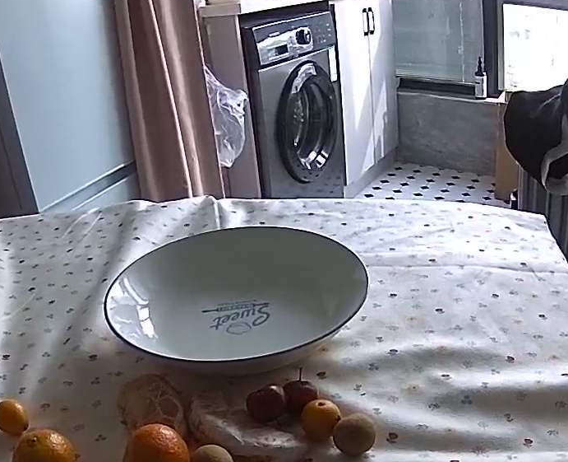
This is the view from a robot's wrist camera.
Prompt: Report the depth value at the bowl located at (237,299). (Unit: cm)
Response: Approximately 51 cm.

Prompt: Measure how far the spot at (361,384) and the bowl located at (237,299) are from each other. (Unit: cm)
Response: Approximately 15 cm.

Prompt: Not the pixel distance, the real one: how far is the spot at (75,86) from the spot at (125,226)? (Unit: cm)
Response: Approximately 71 cm.

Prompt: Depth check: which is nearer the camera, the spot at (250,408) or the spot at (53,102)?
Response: The spot at (250,408).

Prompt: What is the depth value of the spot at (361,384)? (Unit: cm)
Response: Approximately 41 cm.

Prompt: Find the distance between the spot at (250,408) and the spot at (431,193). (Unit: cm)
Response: Approximately 241 cm.

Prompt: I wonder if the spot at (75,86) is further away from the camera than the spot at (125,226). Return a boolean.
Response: True

